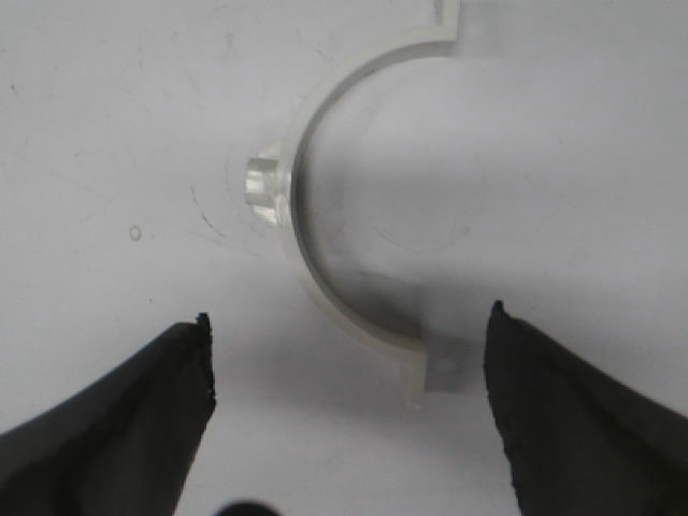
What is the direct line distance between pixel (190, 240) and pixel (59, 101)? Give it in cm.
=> 7.7
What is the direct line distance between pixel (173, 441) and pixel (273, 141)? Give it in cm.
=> 13.8
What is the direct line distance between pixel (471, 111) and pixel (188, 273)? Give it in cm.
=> 13.2
